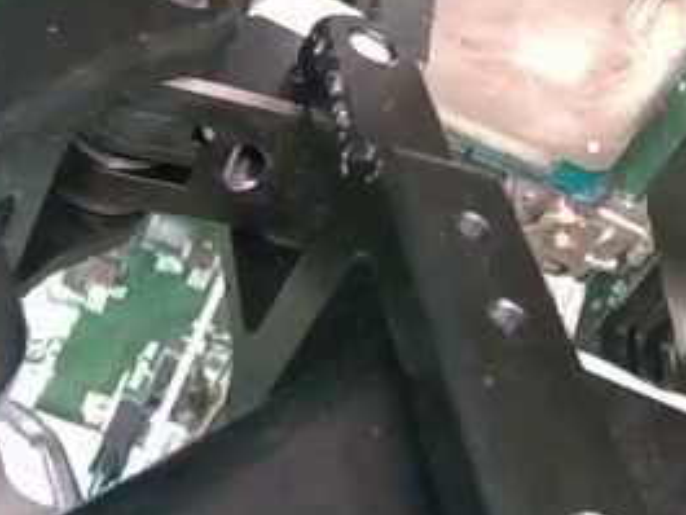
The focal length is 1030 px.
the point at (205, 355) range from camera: 22.6 cm
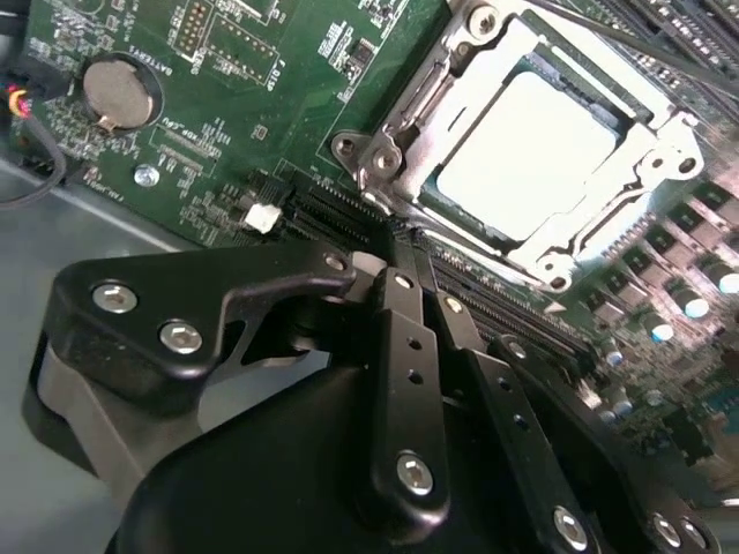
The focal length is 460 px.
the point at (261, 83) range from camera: 13.8 cm
